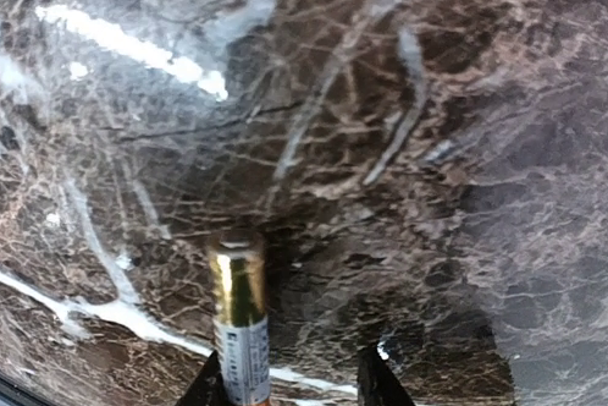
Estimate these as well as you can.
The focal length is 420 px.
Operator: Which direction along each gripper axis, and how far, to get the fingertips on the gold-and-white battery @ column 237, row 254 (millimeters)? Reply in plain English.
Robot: I can touch the gold-and-white battery with my fingertips by moving 10 mm to the left, 41 mm up and 5 mm back.
